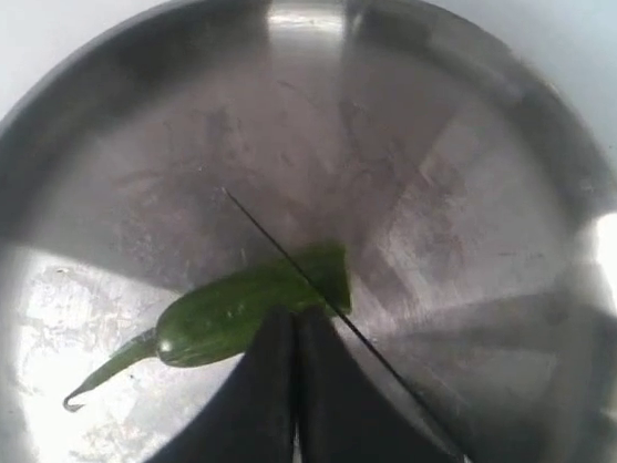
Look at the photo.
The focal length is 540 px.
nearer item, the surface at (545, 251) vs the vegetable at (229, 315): vegetable at (229, 315)
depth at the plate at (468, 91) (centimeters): 21.1
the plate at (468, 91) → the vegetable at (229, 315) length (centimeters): 12.4
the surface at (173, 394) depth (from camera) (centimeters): 20.7
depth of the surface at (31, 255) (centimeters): 19.7
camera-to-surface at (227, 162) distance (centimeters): 20.0
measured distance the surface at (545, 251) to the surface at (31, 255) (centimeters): 19.3
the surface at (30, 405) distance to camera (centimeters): 20.1
